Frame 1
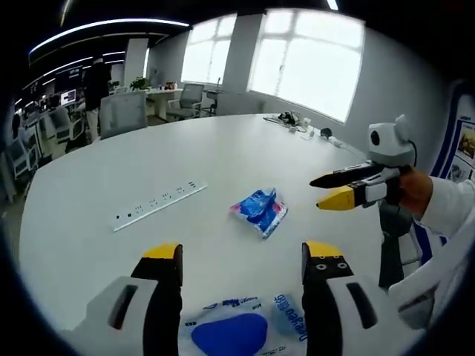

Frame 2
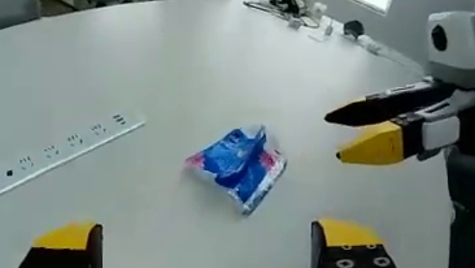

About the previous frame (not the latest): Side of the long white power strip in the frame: left.
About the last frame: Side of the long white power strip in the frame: left.
